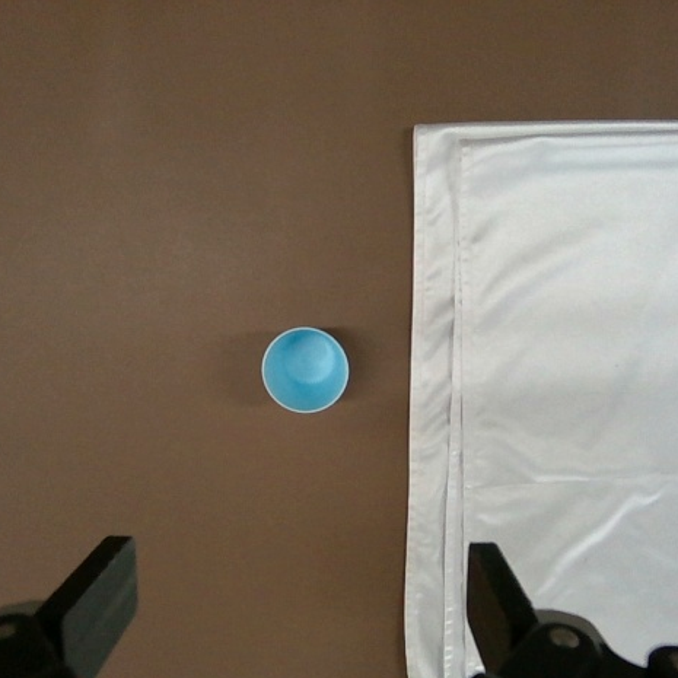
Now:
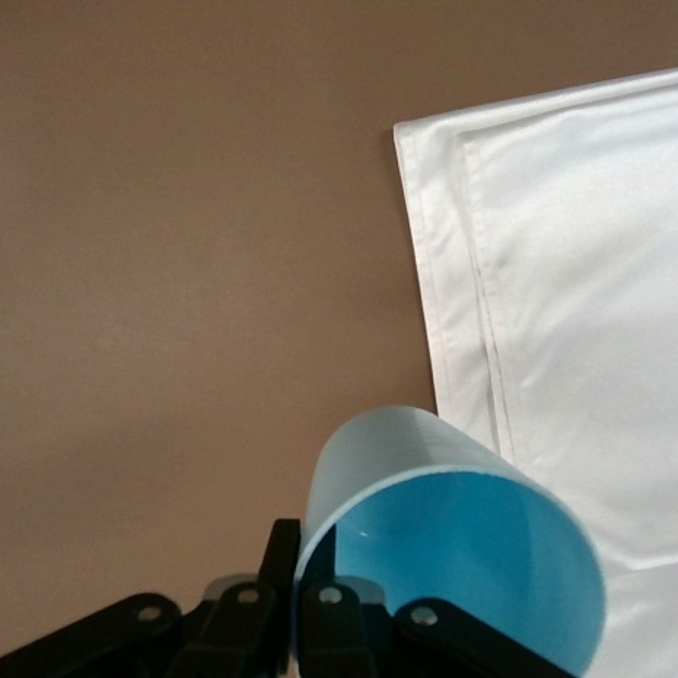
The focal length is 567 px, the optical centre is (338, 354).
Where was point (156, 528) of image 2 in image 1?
[189, 394]
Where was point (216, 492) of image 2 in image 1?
[238, 374]
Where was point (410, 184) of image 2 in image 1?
[419, 170]
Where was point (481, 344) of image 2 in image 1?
[451, 296]
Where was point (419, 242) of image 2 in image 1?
[418, 214]
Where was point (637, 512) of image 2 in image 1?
[544, 439]
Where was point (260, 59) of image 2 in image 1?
[325, 59]
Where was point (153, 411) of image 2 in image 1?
[202, 306]
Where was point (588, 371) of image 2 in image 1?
[524, 328]
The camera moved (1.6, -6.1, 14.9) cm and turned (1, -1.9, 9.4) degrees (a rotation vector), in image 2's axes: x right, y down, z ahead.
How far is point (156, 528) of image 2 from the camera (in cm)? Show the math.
Same point in image 1: (189, 394)
Lens distortion: small
With the camera's turn undone = (189, 394) rotated by (-1, 1.9, -9.4) degrees = (218, 426)
Disparity in y = 426 - 528 = -102 px
Pixels from centre = 426 - 354 = 72 px
Depth = (focal length * move down - pixels from centre * move ahead) / disparity = (567 * (-6.1) - 72 * 14.9) / (-102) = (-3458.7 - 1072.8) / (-102) = -4531.5 / (-102) = 44.4 cm
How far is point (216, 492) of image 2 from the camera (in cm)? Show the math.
Same point in image 1: (238, 374)
Lens distortion: small
With the camera's turn undone = (238, 374) rotated by (-1, 1.9, -9.4) degrees = (262, 398)
Disparity in y = 398 - 492 = -94 px
Pixels from centre = 398 - 354 = 44 px
Depth = (focal length * move down - pixels from centre * move ahead) / disparity = (567 * (-6.1) - 44 * 14.9) / (-94) = (-3458.7 - 655.6) / (-94) = -4114.3 / (-94) = 43.8 cm
